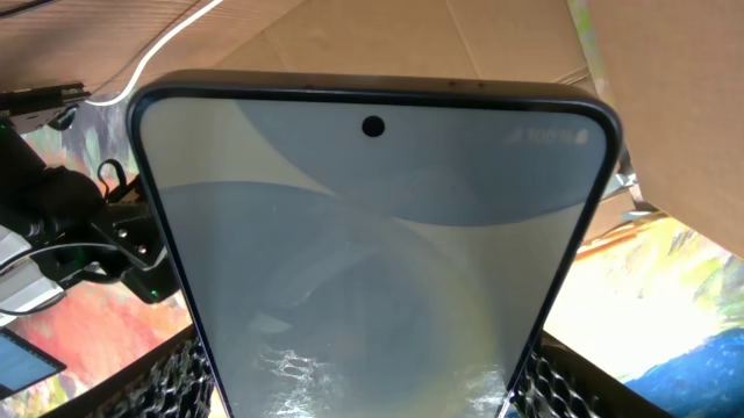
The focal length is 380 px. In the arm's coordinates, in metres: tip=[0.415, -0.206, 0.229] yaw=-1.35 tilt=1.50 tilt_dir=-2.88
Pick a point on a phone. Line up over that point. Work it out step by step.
Phone: at (376, 202)
Going straight down, the gripper lands at: (369, 343)
Error right in the picture ≈ 0.024 m
Error up in the picture ≈ 0.014 m
Picture right, in the arm's axes = (cos(yaw), sin(yaw)) = (cos(-1.35), sin(-1.35)) = (0.219, -0.976)
Picture up, in the arm's axes = (-sin(yaw), cos(yaw)) = (0.976, 0.219)
Move = error right × picture right + error up × picture up = 0.024 × (0.219, -0.976) + 0.014 × (0.976, 0.219) = (0.019, -0.020) m
Target = tip + move = (0.415, -0.206) + (0.019, -0.020) = (0.434, -0.226) m
Length of the move = √(0.019² + (-0.020)²) = 0.028 m
Lined up already (within 0.02 m)? 0.028 ≥ 0.02, so no
